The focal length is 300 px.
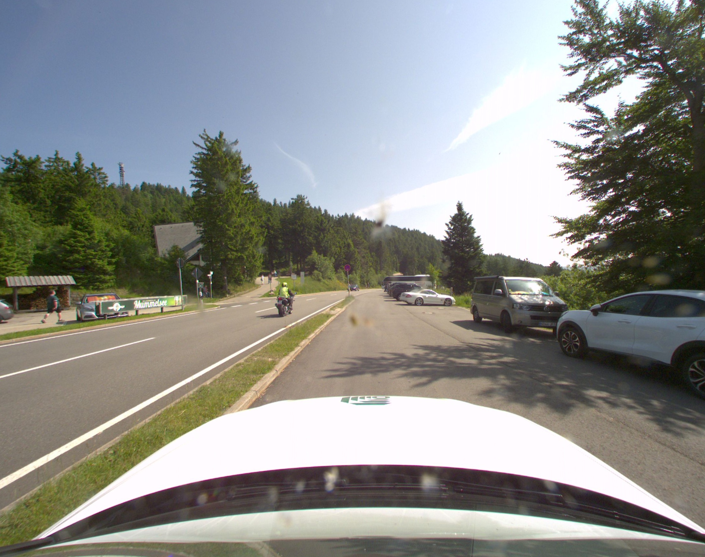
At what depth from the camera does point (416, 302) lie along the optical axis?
911 inches

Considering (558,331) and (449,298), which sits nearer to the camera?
(558,331)

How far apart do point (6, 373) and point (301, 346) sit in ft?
17.2

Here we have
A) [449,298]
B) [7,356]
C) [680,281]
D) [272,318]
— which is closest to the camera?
[7,356]

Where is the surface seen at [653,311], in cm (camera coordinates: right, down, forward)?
(507, 55, 490)

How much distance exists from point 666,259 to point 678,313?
13.1 ft

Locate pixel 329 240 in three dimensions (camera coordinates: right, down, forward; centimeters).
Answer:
(-599, -1003, 8012)

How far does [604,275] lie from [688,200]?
440 cm

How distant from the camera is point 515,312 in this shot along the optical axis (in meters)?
9.60

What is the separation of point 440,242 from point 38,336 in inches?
1367

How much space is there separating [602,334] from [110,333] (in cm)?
1364

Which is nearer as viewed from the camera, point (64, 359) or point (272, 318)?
point (64, 359)

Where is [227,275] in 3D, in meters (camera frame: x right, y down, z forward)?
(-16.50, -0.35, 40.40)

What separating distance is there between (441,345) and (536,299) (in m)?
4.62

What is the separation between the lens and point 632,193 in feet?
30.5

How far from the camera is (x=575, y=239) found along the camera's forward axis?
10657 mm

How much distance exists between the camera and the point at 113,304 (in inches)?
533

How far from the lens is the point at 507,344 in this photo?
25.4 ft

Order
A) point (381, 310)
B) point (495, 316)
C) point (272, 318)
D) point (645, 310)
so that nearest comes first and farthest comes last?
point (645, 310)
point (495, 316)
point (272, 318)
point (381, 310)

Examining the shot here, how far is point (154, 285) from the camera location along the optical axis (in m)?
34.3

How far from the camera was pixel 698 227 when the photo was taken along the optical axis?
7418 millimetres

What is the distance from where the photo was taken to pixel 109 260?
31.7m

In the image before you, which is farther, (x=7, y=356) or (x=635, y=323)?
(x=7, y=356)
